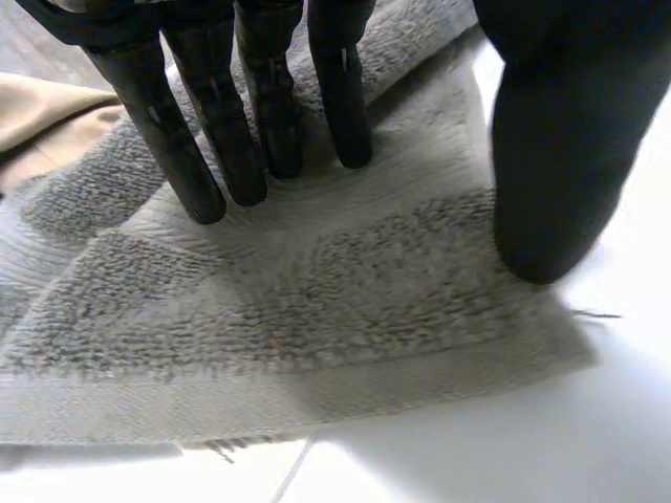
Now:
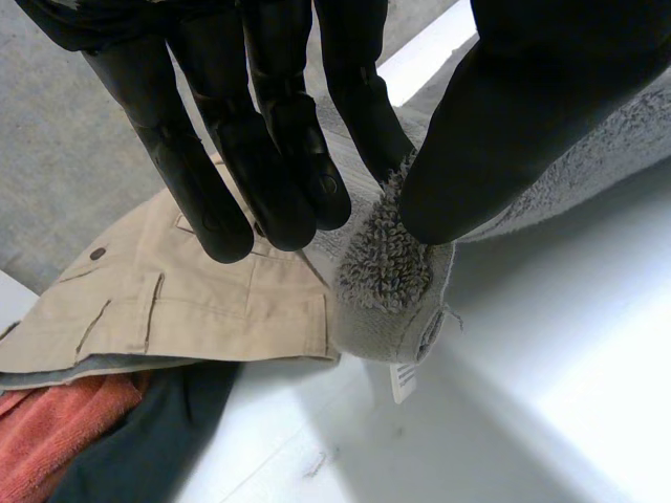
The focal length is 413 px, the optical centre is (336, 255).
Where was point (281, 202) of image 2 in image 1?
moved
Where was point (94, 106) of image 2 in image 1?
out of view
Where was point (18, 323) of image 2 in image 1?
out of view
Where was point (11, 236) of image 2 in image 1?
out of view
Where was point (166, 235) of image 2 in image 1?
out of view
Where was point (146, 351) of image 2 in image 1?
out of view
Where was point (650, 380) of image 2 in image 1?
[258, 477]
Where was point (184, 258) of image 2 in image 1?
out of view
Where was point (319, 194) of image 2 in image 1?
moved
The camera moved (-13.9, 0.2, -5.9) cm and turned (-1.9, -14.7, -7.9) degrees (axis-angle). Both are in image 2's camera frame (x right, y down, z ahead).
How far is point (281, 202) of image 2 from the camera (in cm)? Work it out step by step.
Match in image 1: it moved, so can't triangulate
Depth ≈ 11.9 cm
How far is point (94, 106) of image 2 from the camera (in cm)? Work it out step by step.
Match in image 1: out of view, so can't triangulate
Depth ≈ 61.0 cm
